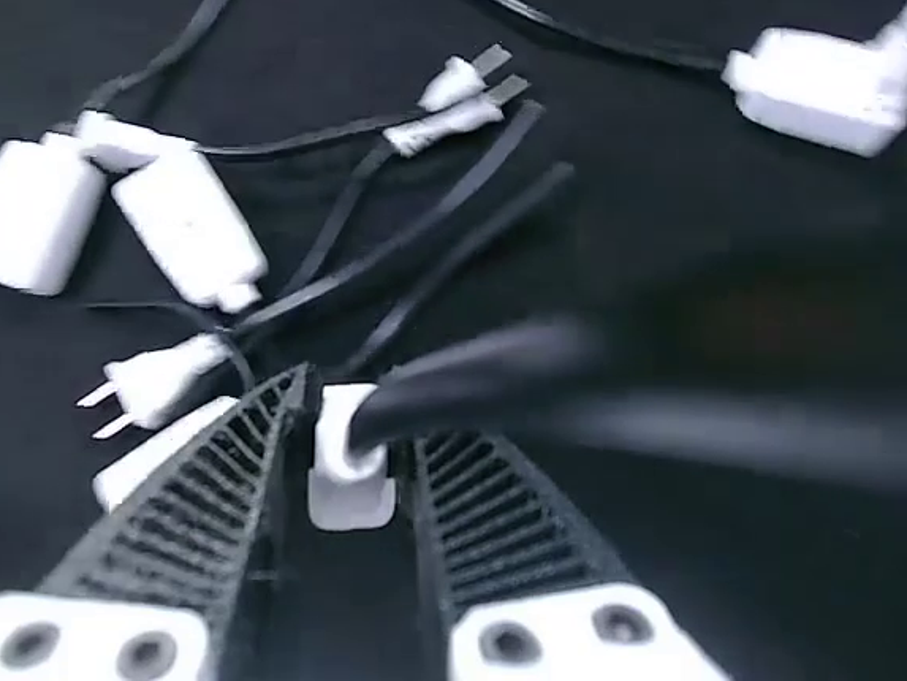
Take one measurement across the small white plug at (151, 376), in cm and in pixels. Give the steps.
Real size ≈ 2.3 cm
Endpoints: (144, 353), (164, 417)
Size in pixels = sqrt((164 - 144)^2 + (417 - 353)^2) = 67 px
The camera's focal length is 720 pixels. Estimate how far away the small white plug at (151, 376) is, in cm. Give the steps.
Depth = focal length * real size / size in pixels = 720 * 2.3 / 67 = 24.7 cm
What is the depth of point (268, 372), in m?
0.245
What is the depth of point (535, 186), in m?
0.260
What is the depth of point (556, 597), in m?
0.077
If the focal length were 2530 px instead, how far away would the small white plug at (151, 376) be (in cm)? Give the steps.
Depth = focal length * real size / size in pixels = 2530 * 2.3 / 67 = 86.9 cm
